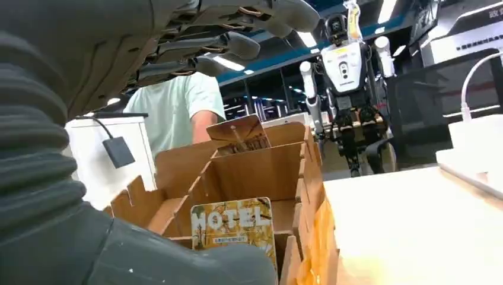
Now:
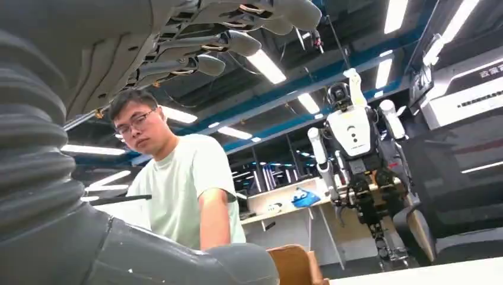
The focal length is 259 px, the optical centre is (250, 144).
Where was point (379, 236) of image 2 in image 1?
[355, 167]
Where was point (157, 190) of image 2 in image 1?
[151, 111]
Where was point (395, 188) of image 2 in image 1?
[376, 125]
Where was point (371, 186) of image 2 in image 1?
[355, 123]
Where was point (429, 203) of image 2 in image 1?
[400, 137]
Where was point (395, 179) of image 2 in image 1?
[378, 117]
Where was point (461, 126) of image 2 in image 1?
[446, 66]
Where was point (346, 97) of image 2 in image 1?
[342, 30]
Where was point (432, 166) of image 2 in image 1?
[411, 104]
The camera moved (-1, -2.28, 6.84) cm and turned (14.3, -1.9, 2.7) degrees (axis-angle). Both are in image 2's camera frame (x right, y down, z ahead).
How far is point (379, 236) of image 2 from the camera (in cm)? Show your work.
Same point in image 1: (355, 167)
Lens distortion: small
Without the rotation = (355, 167) rotated by (-14.3, 1.9, -2.7) degrees = (374, 230)
Shift in y = 230 - 236 = -6 px, too small to triangulate
Estimated depth ~ 185.9 cm
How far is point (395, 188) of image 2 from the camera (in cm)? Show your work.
Same point in image 1: (376, 125)
Lens distortion: small
Without the rotation = (376, 125) rotated by (-14.3, 1.9, -2.7) degrees = (389, 184)
Shift in x = 389 - 395 = -6 px, too small to triangulate
Estimated depth ~ 182.0 cm
